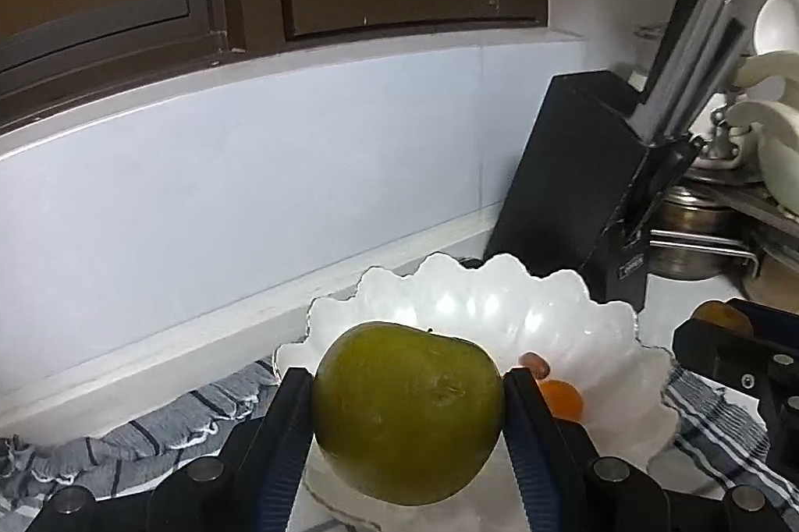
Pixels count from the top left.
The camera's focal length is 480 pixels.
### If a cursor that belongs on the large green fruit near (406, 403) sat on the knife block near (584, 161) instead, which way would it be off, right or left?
Right

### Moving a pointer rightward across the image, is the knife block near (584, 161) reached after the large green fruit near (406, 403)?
Yes

